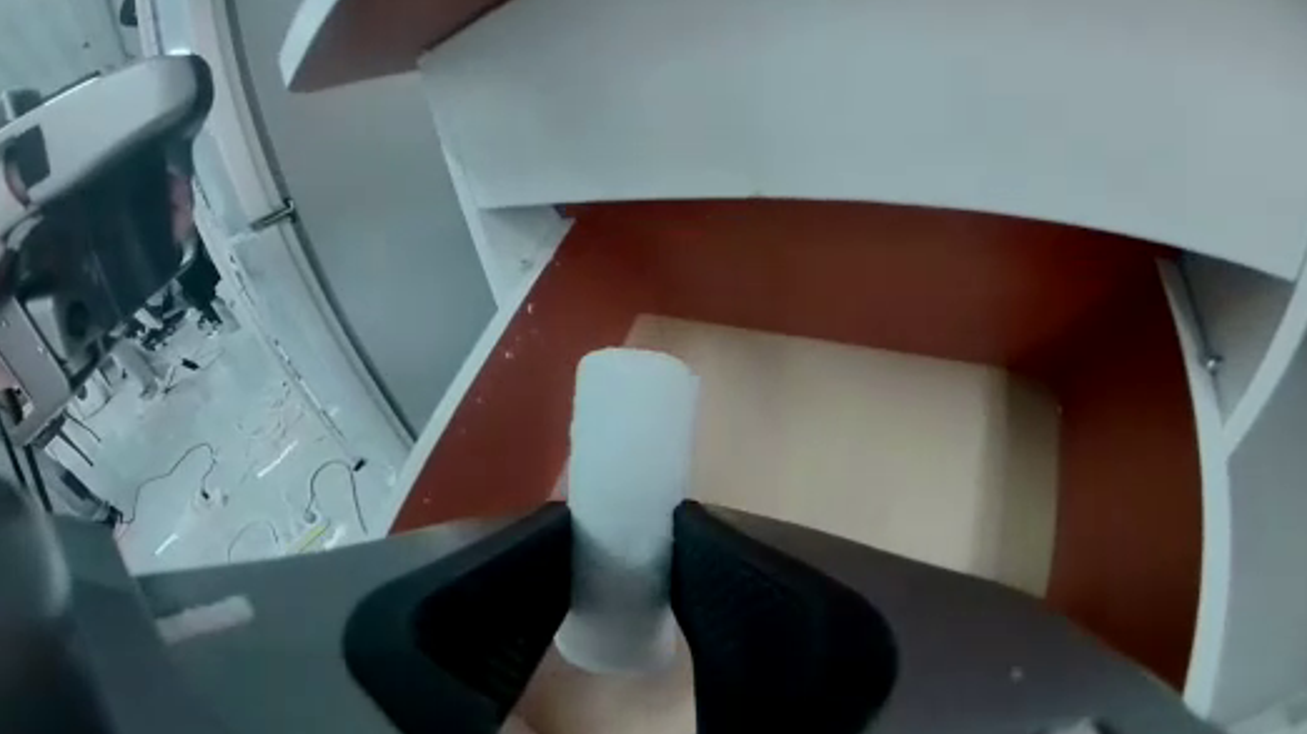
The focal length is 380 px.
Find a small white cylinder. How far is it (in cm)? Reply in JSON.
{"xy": [634, 472], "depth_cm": 9.7}
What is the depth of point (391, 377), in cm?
50.6
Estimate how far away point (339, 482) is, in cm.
87.4
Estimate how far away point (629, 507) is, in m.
0.096
